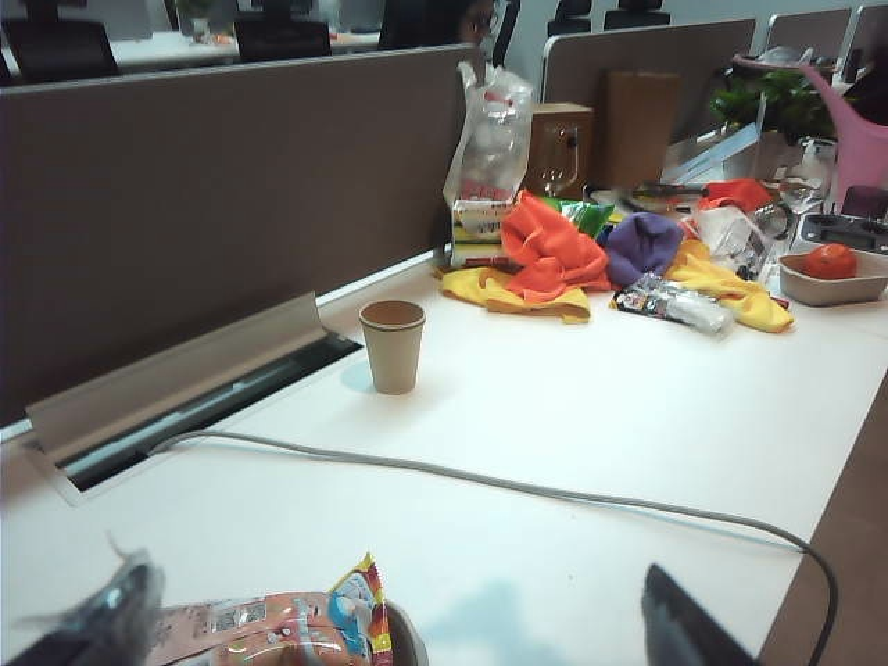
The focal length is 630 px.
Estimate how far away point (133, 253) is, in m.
0.698
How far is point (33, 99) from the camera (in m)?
0.575
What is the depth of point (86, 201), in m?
0.641
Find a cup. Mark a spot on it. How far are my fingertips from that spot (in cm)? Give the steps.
Where the fingertips would meet: at (394, 587), depth ≈ 9.5 cm
Cup: at (393, 347), depth ≈ 72.7 cm
Forward = object depth − fingertip depth = 72.7 − 9.5 = 63.2 cm
Right of the fingertips ≈ -6.3 cm
Down from the fingertips ≈ -2.3 cm
Distance = √(forward² + right² + down²) = √(63.2² + (-6.3)² + (-2.3)²) = 63.6 cm
